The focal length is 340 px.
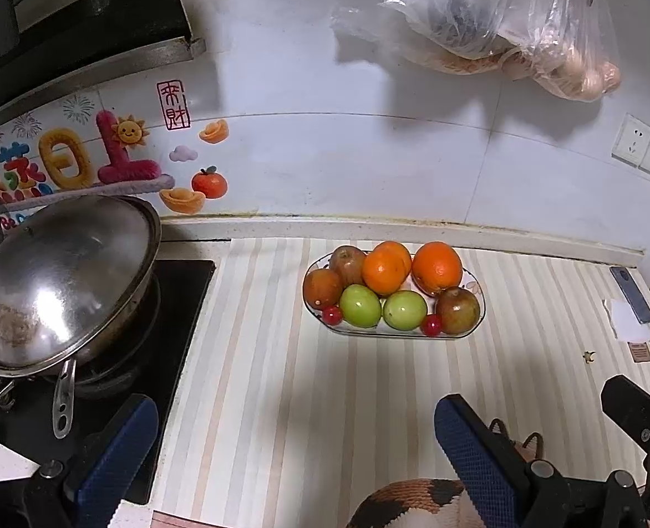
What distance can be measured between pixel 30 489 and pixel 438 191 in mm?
587

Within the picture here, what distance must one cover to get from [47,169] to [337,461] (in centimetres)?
71.3

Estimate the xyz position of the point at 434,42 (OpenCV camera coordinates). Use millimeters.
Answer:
(131, -258, 320)

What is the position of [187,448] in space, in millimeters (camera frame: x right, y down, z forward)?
(-166, 224, 345)

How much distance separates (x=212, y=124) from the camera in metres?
0.461

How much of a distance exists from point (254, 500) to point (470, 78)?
1.970 ft

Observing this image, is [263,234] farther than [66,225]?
Yes

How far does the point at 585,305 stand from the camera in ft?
1.682

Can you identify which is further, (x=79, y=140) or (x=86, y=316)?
(x=79, y=140)

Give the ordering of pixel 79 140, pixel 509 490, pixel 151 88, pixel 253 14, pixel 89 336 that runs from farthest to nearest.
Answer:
pixel 79 140, pixel 151 88, pixel 253 14, pixel 89 336, pixel 509 490

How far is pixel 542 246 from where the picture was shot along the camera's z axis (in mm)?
588

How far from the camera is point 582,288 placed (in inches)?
21.27

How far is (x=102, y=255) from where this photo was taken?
351 millimetres

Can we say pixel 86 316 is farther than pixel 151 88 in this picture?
No

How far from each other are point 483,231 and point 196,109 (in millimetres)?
523

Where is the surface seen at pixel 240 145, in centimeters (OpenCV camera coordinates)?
(-12.5, -18.3, 48.9)

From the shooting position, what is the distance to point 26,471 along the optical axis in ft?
0.897

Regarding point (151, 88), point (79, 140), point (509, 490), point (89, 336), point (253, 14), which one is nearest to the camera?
point (509, 490)

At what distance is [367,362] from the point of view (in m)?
0.439

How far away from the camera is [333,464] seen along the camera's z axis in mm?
342

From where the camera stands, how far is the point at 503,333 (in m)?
0.473

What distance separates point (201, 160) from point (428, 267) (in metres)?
0.386

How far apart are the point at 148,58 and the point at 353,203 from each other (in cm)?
38.6
